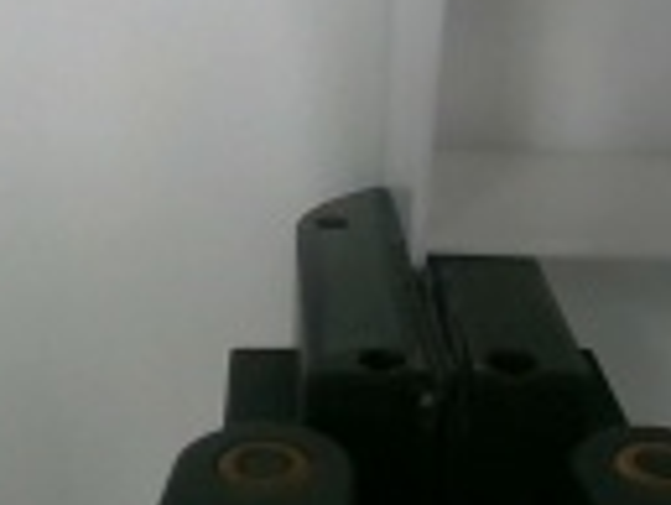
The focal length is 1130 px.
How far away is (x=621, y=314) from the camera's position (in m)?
0.136

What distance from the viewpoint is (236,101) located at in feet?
0.386

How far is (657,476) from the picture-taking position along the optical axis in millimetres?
75

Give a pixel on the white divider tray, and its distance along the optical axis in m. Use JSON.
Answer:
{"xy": [44, 7], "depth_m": 0.110}

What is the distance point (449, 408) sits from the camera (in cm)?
8.2

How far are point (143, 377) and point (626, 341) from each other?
0.058m

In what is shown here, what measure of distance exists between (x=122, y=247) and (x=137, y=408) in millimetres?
23

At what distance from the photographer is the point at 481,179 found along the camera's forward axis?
0.122 metres

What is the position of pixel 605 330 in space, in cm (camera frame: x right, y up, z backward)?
(3.2, -0.9, -13.7)

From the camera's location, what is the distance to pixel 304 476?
72mm

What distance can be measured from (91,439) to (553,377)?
77 mm

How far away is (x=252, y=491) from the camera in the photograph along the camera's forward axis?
70 mm

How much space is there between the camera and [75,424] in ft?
0.456

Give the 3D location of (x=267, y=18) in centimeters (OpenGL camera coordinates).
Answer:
(-0.7, 2.3, -11.2)
